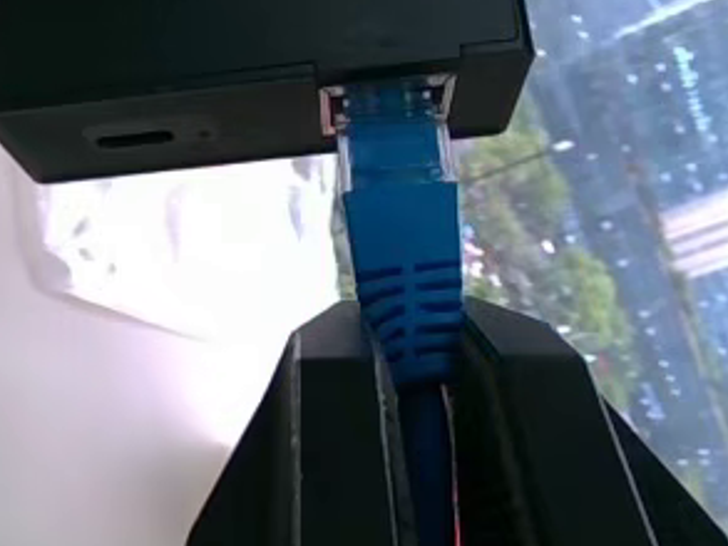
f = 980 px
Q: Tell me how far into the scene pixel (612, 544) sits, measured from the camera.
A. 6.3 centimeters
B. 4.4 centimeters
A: A
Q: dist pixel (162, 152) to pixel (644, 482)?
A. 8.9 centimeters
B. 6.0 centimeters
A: B
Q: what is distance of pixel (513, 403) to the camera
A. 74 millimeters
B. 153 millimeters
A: A
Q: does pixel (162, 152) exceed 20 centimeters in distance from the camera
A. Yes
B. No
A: B
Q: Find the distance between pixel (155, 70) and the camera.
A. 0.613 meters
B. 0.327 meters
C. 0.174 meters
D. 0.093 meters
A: D
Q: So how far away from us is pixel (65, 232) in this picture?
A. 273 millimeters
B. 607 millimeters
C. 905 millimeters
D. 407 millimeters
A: D
